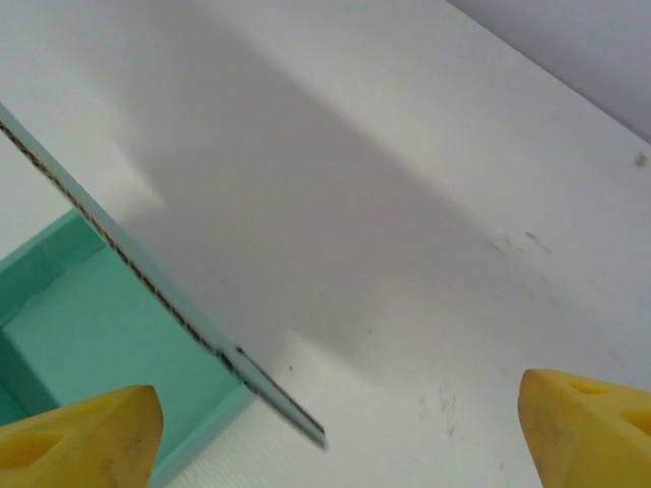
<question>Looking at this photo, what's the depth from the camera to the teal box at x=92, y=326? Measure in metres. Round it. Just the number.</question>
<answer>0.25</answer>
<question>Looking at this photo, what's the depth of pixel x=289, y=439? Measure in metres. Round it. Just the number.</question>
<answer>0.24</answer>
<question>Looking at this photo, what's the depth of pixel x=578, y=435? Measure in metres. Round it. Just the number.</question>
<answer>0.07</answer>
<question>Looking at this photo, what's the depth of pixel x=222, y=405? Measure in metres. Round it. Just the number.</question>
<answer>0.24</answer>
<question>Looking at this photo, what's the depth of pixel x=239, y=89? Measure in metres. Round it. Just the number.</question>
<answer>0.32</answer>
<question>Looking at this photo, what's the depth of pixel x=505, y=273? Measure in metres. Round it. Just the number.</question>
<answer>0.28</answer>
